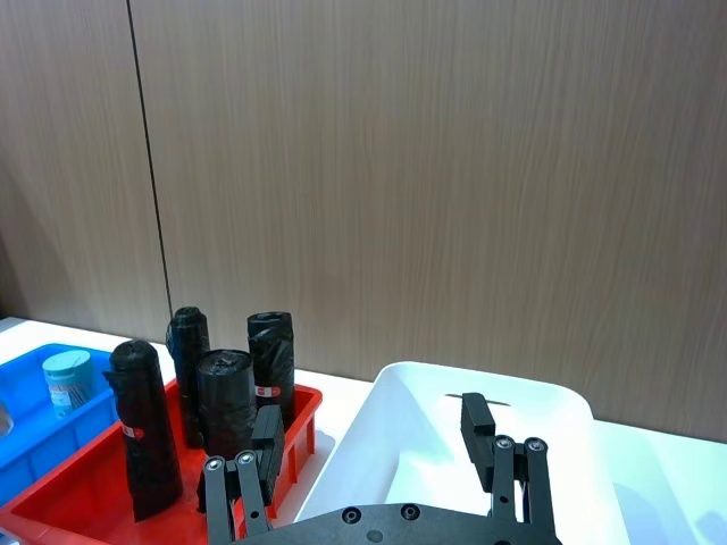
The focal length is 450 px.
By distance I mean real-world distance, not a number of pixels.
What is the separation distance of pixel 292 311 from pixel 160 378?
274mm

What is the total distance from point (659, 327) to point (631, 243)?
0.10 metres

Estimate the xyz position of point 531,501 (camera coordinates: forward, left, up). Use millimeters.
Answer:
(124, -47, -64)

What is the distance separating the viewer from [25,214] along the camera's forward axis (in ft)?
2.48

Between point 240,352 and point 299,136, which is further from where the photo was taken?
point 299,136

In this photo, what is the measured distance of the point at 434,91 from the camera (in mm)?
510

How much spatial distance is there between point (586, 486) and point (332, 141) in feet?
1.49

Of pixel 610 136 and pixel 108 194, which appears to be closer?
pixel 610 136

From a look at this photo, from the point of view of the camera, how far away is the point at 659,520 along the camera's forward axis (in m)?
0.42

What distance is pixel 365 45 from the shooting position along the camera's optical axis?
519 mm

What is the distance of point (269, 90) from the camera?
0.57 metres

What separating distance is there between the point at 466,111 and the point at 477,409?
42.8 centimetres

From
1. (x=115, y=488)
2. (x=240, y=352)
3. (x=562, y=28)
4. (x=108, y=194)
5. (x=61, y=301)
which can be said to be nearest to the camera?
(x=240, y=352)

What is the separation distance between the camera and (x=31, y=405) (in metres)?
0.56

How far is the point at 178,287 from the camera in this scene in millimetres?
706

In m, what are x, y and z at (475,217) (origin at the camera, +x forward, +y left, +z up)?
(0.536, -0.137, 0.067)

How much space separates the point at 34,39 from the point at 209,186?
0.34 metres

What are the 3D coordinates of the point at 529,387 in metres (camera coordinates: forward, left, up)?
(0.431, -0.163, -0.111)

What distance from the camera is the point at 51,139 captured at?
2.278 feet

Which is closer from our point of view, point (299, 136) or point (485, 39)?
point (485, 39)

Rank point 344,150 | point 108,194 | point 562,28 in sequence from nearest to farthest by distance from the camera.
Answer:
point 562,28 < point 344,150 < point 108,194

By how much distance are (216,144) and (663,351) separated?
620 millimetres

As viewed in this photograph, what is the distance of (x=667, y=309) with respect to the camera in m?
0.50
